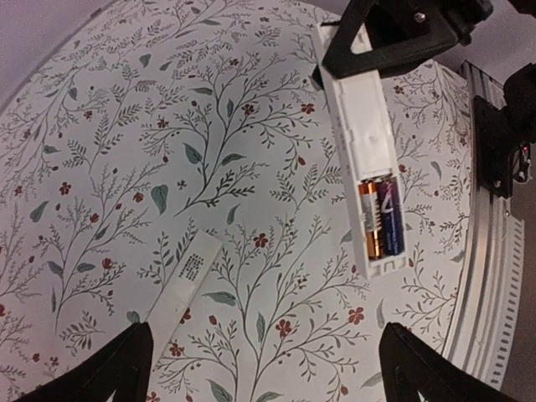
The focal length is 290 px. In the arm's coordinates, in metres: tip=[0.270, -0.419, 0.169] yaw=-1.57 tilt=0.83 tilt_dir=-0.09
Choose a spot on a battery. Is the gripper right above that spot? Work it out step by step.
Battery: pixel (367, 188)
Where the gripper would land: (249, 322)
Error right in the picture ≈ 0.057 m
Error up in the picture ≈ 0.074 m
Picture right, in the arm's axes = (cos(yaw), sin(yaw)) = (cos(-1.57), sin(-1.57)) = (0.001, -1.000)
Picture up, in the arm's axes = (-sin(yaw), cos(yaw)) = (1.000, 0.001)
Move = error right × picture right + error up × picture up = 0.057 × (0.001, -1.000) + 0.074 × (1.000, 0.001) = (0.074, -0.057) m
New position = tip + move = (0.270, -0.419) + (0.074, -0.057) = (0.344, -0.476) m
Length of the move = √(0.074² + (-0.057)²) = 0.093 m
Lined up (within 0.02 m)? 0.093 ≥ 0.02, so no
